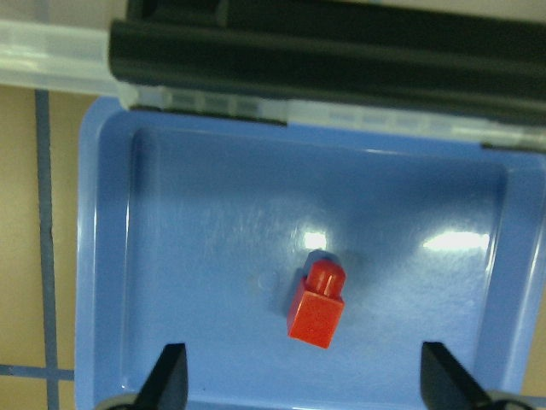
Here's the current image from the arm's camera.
Looking at this photo, what's the depth of point x=350, y=376? Answer: Approximately 0.320 m.
How far is point x=258, y=367 from where the picture was taken? Answer: Approximately 0.319 m.
Camera distance of the red block? Answer: Approximately 0.279 m.
Does the photo show a blue tray? Answer yes or no. Answer: Yes.
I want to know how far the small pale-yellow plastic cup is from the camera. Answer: No small pale-yellow plastic cup in view, so I can't say.
